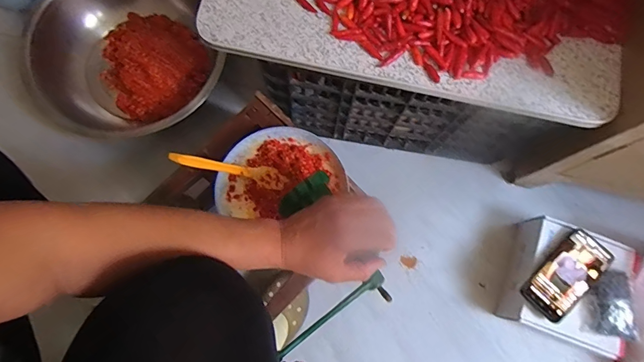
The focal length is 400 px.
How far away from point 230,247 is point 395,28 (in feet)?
1.205

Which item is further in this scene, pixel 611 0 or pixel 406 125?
pixel 406 125

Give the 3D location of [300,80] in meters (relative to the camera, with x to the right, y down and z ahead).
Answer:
(-0.035, -0.161, 0.641)

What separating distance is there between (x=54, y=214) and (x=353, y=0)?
45.2 cm

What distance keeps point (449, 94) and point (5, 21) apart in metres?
0.964

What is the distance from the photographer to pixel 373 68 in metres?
0.553

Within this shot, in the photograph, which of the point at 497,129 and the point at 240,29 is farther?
the point at 497,129

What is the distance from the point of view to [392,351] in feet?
2.527

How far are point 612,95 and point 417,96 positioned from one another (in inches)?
10.43

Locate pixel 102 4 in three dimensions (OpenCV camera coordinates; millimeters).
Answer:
(-468, -376, 850)

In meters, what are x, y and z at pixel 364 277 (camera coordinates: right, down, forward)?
(0.047, 0.108, 0.448)

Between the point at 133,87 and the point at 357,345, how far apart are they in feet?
2.217

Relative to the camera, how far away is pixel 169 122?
740mm

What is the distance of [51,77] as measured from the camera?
2.910 ft

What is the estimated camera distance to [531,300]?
2.264 feet

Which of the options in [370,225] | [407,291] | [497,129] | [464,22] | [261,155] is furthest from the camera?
[407,291]

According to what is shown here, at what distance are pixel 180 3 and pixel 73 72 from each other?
286 millimetres

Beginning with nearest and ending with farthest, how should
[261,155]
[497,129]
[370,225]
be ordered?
1. [370,225]
2. [261,155]
3. [497,129]

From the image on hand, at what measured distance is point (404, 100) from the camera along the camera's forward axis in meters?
0.634

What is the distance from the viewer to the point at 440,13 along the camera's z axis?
54.3 centimetres

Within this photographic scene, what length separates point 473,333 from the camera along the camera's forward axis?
79.1cm

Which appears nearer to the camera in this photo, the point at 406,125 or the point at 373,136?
the point at 406,125

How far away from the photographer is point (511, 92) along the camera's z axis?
0.554m
